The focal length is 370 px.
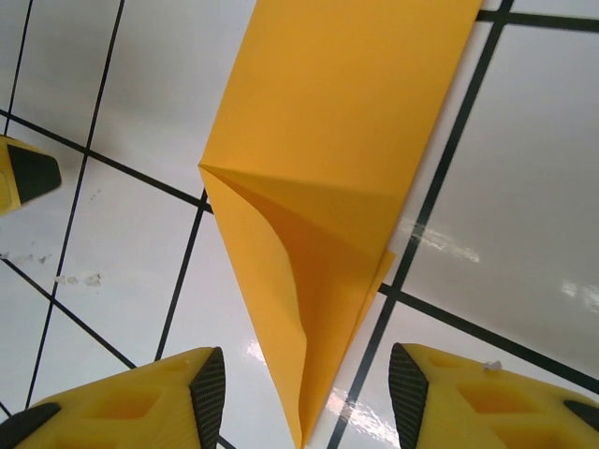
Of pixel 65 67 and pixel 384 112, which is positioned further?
pixel 65 67

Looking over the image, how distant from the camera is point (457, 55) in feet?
0.41

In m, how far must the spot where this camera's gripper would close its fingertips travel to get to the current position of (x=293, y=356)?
0.06

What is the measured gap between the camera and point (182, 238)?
0.19m

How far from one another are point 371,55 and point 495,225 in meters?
0.08

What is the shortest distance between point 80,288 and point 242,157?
141mm

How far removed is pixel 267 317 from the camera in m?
0.16

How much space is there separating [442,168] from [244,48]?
10.5 cm

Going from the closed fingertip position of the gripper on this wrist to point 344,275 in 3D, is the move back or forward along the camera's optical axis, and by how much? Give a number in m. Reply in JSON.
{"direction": "forward", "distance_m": 0.050}

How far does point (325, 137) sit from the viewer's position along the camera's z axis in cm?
14.9

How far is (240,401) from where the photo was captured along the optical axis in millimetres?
169

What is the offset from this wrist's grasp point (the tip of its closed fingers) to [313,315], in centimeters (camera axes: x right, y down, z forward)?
(0.4, 0.1, 5.5)

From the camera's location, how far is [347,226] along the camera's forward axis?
14.3 centimetres

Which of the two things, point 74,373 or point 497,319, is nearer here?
point 497,319

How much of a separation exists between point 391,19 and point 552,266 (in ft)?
0.34

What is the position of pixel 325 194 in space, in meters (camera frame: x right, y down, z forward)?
(0.010, -0.014, 0.148)

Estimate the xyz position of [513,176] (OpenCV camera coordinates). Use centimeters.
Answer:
(6.9, -1.7, 11.9)

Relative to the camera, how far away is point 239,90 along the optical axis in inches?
6.68

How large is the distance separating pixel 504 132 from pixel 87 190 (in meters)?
0.22

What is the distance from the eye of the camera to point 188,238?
0.18 metres

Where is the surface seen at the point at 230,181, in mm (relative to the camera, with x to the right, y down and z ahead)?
(-31, -22, 170)

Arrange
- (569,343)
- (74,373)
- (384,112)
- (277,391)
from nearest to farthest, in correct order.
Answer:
(569,343), (384,112), (277,391), (74,373)

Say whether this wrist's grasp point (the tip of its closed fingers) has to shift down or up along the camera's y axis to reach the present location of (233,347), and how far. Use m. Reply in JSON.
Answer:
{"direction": "down", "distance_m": 0.021}

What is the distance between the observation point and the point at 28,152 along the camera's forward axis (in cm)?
17.5

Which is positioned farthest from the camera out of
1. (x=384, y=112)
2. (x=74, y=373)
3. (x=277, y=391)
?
(x=74, y=373)

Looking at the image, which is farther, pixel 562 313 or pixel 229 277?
pixel 229 277

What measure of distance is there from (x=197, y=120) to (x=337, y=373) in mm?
133
